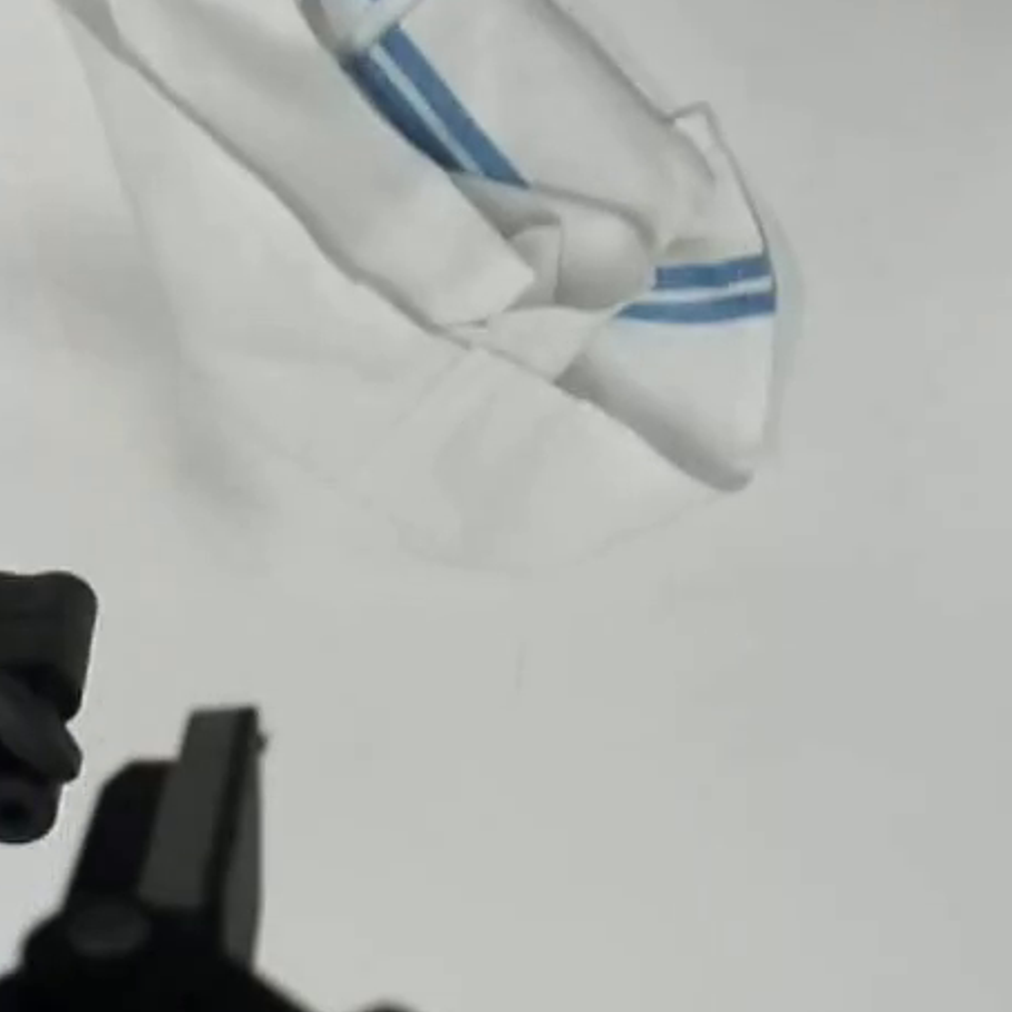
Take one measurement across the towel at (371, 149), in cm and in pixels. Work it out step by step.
Real size ≈ 18.3 cm
Edge pixels: (144, 233), (623, 56)
Size in pixels = √((623 − 144)² + (233 − 56)²) = 511 px
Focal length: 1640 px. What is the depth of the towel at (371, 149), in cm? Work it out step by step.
Depth = focal length × real size ÷ size in pixels = 1640 × 18.3 ÷ 511 = 58.7 cm
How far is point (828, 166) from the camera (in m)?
0.623
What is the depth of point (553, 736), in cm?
76.2
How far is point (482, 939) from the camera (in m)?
0.825
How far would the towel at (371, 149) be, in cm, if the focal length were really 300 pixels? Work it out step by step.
Depth = focal length × real size ÷ size in pixels = 300 × 18.3 ÷ 511 = 10.7 cm
